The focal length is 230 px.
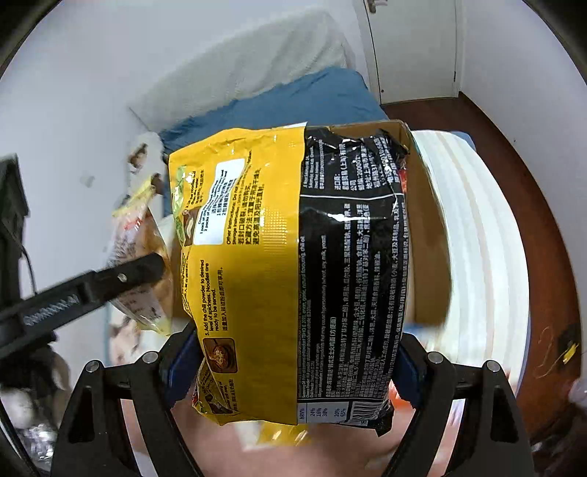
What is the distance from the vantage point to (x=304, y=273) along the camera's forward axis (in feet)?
0.249

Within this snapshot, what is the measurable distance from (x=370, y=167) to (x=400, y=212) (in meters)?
0.023

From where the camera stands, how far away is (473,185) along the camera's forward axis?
1.064 feet

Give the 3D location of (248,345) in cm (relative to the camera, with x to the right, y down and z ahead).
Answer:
(-1.7, 3.8, 8.1)

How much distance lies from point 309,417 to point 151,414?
0.241 feet

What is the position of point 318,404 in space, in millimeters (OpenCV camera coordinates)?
(11, 71, 84)

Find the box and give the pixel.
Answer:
(429, 235)

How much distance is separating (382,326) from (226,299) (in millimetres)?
58

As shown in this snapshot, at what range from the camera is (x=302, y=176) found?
8.2 centimetres

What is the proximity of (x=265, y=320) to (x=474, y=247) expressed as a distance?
394 mm

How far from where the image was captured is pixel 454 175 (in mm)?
346

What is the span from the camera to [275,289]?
78mm

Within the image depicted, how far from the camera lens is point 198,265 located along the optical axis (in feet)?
0.261

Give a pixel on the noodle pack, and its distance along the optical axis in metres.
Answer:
[294,275], 0.076 metres

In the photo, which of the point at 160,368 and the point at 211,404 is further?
the point at 211,404

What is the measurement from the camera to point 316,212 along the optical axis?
0.073 m

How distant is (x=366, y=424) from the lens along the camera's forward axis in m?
0.093
